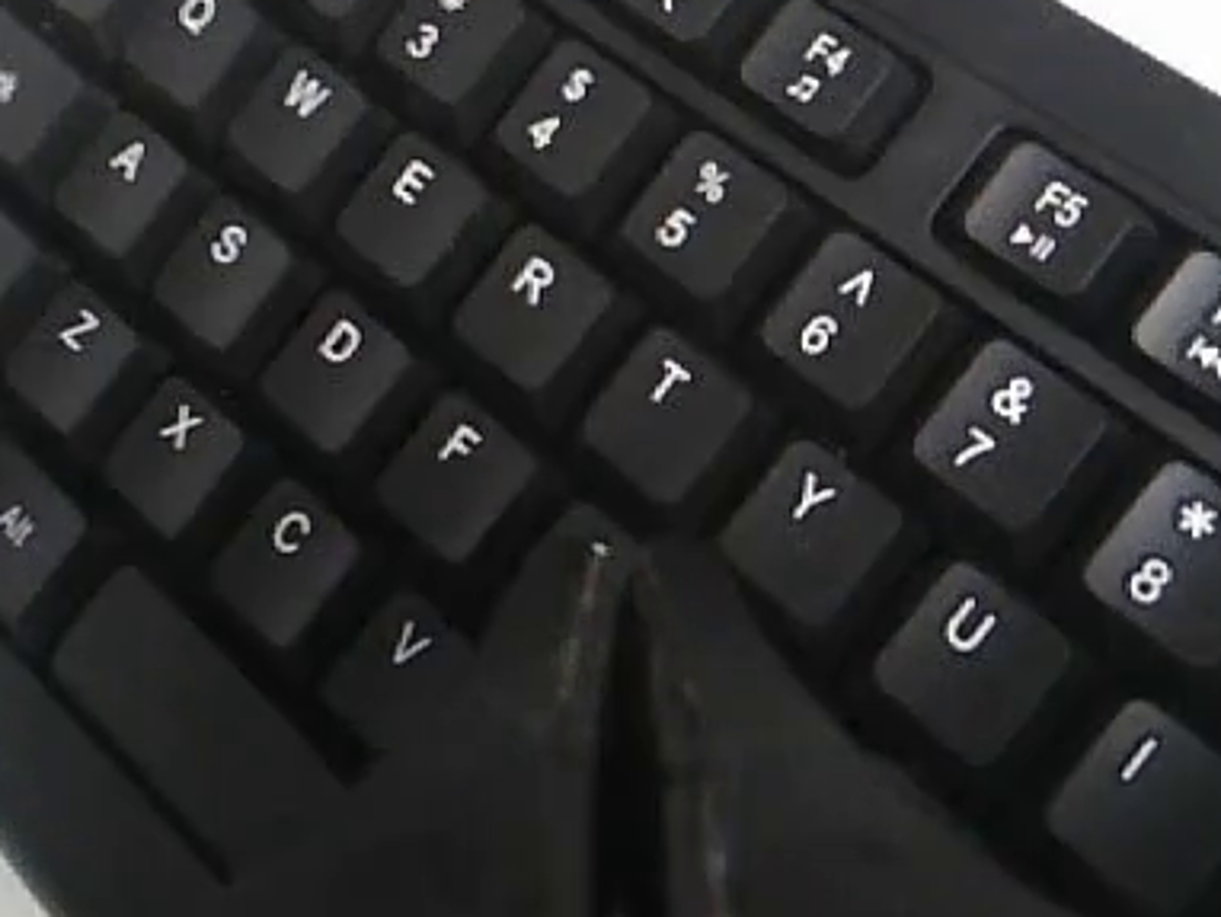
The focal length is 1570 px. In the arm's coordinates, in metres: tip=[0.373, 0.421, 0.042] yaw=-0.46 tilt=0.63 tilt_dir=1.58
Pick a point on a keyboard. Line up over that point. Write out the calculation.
Keyboard: at (407, 161)
Going straight down, the gripper lands at: (723, 713)
Offset right in the image ≈ -0.037 m
Offset up in the image ≈ 0.059 m
Image right, in the arm's axes = (cos(yaw), sin(yaw)) = (cos(-0.46), sin(-0.46)) = (0.896, -0.444)
Image up, in the arm's axes = (-sin(yaw), cos(yaw)) = (0.444, 0.896)
Move = offset right × image right + offset up × image up = -0.037 × (0.896, -0.444) + 0.059 × (0.444, 0.896) = (-0.007, 0.069) m
Target = tip + move = (0.373, 0.421) + (-0.007, 0.069) = (0.366, 0.490) m
Length of the move = √((-0.007)² + 0.069²) = 0.069 m
Lined up before the move (within 0.02 m)? 0.069 ≥ 0.02, so no
